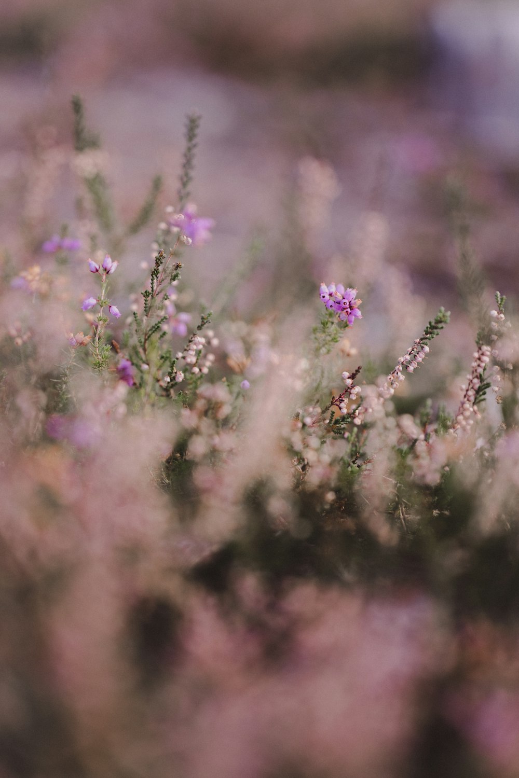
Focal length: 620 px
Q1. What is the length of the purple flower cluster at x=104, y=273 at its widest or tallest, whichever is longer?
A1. 2.8 cm

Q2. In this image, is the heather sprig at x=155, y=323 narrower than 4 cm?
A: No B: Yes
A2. B

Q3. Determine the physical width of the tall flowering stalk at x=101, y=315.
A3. 1.8 cm

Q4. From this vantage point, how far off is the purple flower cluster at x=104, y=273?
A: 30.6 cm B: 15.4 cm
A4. A

